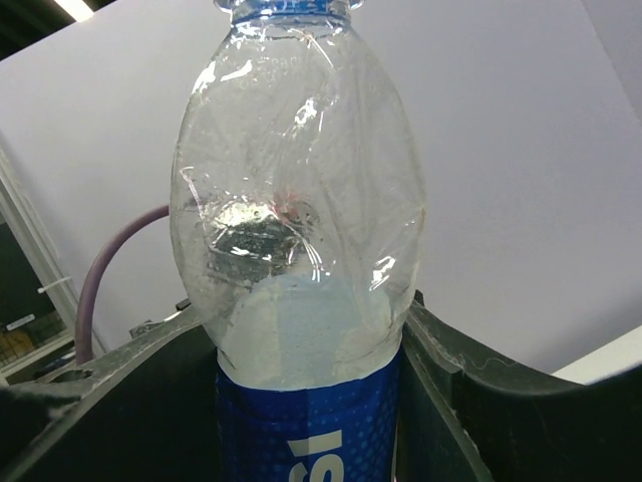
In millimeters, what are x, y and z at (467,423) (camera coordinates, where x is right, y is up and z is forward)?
(21, -26, 62)

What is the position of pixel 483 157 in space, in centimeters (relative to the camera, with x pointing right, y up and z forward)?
(28.6, 14.8, 76.8)

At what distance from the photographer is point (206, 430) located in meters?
0.099

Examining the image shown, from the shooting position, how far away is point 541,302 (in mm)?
792

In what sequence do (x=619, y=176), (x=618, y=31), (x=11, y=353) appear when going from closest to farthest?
1. (x=618, y=31)
2. (x=619, y=176)
3. (x=11, y=353)

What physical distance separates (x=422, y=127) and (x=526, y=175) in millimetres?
205

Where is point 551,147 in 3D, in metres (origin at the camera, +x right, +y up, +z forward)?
(0.410, 0.167, 0.772)

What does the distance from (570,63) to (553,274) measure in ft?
1.230

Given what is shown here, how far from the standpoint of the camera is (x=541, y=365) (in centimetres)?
80.1

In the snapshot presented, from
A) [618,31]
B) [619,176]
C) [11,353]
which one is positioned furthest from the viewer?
[11,353]

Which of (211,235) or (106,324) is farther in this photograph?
(106,324)

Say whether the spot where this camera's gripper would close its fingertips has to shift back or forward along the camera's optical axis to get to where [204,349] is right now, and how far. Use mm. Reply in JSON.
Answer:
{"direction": "back", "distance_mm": 51}

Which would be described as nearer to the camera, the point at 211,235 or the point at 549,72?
the point at 211,235

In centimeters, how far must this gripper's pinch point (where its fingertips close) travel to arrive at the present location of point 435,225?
65.9

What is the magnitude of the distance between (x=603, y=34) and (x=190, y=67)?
28.13 inches

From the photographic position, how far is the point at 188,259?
8.9cm

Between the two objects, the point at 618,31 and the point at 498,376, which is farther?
the point at 618,31

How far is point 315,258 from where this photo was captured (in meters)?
0.086

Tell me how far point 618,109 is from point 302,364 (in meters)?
0.906

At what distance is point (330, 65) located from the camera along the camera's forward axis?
0.289 feet

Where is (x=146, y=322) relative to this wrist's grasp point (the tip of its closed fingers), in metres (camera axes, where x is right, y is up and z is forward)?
(-0.301, -0.125, 0.610)

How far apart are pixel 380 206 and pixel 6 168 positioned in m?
0.839

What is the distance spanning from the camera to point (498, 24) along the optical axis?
0.752 meters

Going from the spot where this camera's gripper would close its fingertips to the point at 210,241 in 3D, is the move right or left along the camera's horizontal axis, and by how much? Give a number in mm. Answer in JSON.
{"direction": "left", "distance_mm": 18}

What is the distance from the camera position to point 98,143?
74.1 cm

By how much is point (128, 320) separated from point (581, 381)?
768mm

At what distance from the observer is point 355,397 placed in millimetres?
91
